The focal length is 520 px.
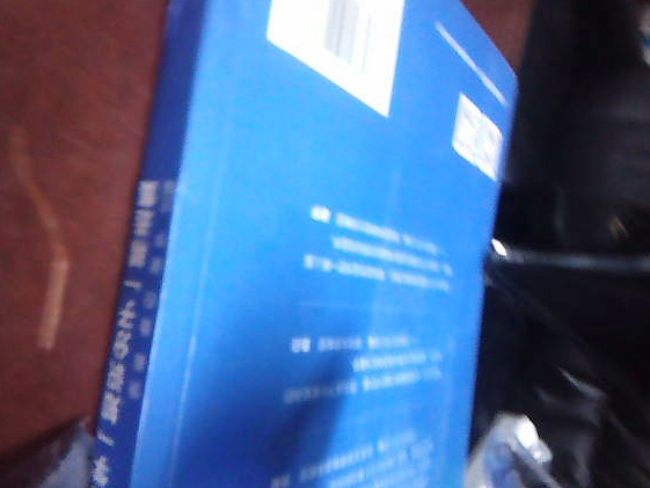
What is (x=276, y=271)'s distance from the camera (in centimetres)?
13.7

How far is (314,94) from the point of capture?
0.144 meters

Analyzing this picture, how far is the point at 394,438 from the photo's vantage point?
0.193m

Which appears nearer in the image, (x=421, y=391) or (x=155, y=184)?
(x=155, y=184)

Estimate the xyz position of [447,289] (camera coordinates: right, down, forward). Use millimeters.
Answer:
(51, 19, 218)

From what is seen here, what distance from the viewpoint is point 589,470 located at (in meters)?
0.420

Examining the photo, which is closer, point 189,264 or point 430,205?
point 189,264

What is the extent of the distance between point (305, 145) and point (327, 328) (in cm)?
5.4

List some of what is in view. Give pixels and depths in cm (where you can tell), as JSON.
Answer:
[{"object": "bare table", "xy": [52, 138]}, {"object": "book", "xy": [319, 278], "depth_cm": 15.1}]

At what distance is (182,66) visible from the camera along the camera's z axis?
120 millimetres

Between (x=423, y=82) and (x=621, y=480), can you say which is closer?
(x=423, y=82)

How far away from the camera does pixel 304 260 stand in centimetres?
14.5

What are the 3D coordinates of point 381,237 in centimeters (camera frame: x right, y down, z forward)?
(1.9, -0.2, 17.5)

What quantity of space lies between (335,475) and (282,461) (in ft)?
0.093

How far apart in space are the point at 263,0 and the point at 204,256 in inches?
2.50

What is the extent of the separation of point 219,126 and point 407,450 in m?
0.145

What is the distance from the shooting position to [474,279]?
23.8cm

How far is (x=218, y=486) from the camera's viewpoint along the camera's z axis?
0.127 meters
